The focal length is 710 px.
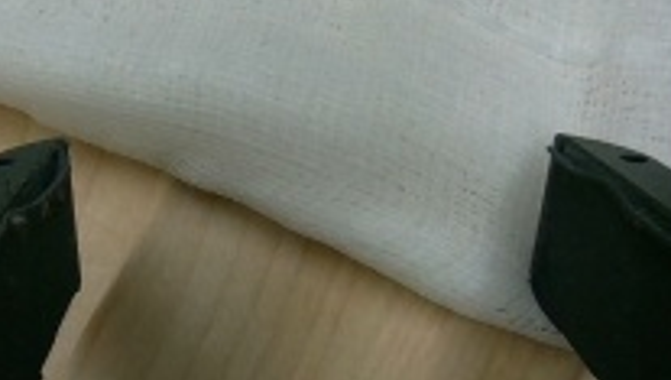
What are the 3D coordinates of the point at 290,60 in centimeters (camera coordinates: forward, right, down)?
(11.5, -0.8, -2.1)

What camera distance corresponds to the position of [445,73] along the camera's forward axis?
114mm

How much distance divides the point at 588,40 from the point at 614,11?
17mm

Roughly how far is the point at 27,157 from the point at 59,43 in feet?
0.127

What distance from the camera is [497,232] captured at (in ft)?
0.335

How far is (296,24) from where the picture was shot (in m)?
0.118

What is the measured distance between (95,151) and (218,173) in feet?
0.074

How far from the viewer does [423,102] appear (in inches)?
4.48

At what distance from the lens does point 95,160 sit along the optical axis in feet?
0.379

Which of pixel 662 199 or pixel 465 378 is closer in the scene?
pixel 662 199

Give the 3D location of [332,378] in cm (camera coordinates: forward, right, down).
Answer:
(10.3, -0.1, 2.8)

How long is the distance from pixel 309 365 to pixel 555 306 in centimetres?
3.5

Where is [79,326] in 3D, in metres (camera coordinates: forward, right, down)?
(0.105, -0.040, 0.021)

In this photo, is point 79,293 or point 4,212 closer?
point 4,212

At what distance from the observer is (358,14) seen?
12.0 cm

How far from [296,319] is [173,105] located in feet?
0.129

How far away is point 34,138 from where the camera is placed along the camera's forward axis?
0.384ft

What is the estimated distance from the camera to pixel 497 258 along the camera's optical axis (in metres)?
0.107

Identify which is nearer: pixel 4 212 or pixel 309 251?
pixel 4 212

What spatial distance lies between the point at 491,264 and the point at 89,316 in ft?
0.203

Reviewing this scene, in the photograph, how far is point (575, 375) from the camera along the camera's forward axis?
105mm
